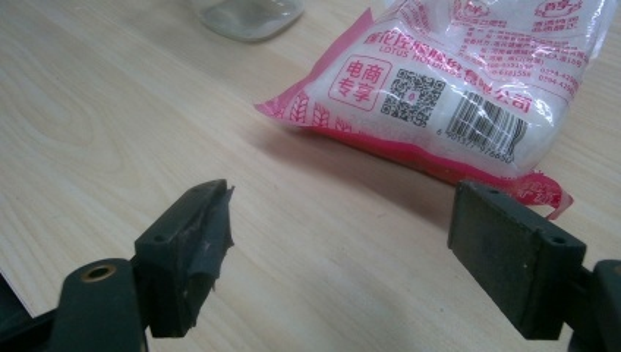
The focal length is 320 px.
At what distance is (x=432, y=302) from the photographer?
0.448ft

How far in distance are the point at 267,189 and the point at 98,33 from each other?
19.1 cm

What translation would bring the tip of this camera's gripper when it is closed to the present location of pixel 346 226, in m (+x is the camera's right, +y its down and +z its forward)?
(0.009, 0.016, 0.043)

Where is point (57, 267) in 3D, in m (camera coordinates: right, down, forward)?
(-0.114, 0.041, 0.143)

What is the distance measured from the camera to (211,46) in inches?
8.99

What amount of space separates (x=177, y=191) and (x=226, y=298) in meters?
0.062

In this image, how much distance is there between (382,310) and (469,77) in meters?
0.108

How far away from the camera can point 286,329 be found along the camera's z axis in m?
0.131

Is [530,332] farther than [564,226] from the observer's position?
No

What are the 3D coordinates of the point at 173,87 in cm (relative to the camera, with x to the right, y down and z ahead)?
(-8.8, -5.8, 20.5)

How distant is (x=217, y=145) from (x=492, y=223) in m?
0.145

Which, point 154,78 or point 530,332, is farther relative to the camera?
point 154,78

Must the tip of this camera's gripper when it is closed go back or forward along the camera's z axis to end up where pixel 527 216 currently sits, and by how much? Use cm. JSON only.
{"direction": "back", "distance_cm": 4.0}

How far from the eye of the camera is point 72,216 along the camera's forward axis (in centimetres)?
15.6

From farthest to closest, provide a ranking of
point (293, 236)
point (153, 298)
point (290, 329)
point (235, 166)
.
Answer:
1. point (235, 166)
2. point (293, 236)
3. point (290, 329)
4. point (153, 298)

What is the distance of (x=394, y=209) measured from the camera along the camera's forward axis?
6.33 inches

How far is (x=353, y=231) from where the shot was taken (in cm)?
15.4

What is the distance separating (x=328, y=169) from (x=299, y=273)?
5.8 cm

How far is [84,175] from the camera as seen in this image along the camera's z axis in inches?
6.64

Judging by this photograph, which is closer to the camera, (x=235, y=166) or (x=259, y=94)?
(x=235, y=166)

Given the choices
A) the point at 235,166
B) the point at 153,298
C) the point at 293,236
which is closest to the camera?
the point at 153,298

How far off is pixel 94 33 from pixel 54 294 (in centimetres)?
19.3

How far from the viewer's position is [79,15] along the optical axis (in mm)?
247

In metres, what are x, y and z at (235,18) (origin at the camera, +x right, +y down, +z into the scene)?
(-0.058, -0.124, 0.246)

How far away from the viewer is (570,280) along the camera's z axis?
0.213ft

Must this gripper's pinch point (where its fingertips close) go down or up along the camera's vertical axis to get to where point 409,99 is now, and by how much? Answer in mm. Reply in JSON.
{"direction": "up", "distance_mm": 43}

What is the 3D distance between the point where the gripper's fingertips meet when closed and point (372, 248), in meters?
0.050
